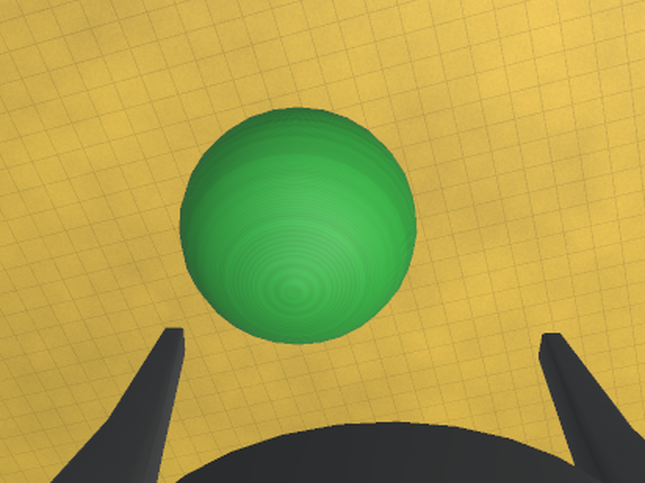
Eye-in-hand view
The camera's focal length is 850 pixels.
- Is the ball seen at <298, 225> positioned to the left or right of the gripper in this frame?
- Left, judging by the image.
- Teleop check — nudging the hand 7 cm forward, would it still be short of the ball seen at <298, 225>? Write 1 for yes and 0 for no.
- 0
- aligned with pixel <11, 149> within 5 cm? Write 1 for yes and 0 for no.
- 0
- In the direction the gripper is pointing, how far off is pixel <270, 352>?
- Around 9.7 cm forward.
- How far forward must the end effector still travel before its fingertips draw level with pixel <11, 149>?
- 9.8 cm or so.
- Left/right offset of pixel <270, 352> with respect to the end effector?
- Close to 2.7 cm to the left.
